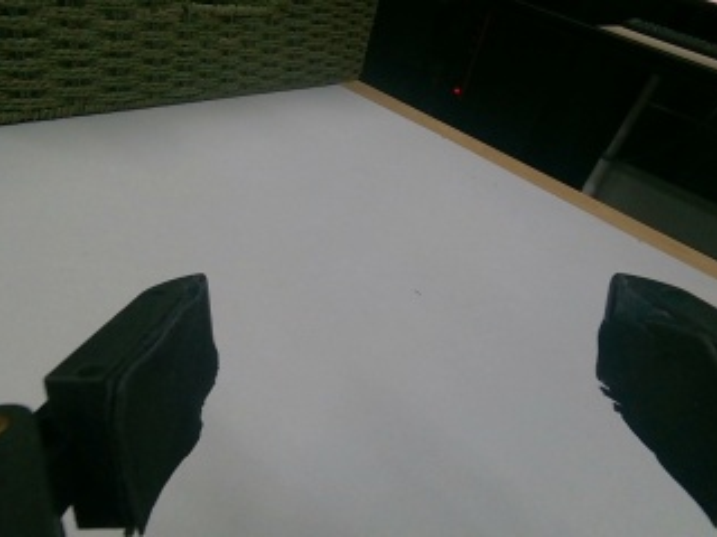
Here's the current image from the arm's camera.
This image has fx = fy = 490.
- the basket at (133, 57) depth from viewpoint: 341 millimeters
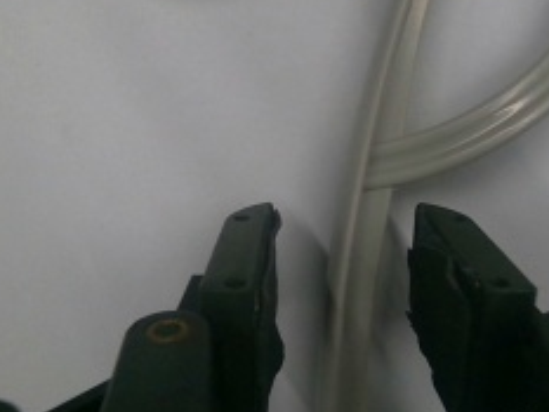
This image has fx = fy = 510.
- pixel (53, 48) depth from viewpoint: 120 millimeters
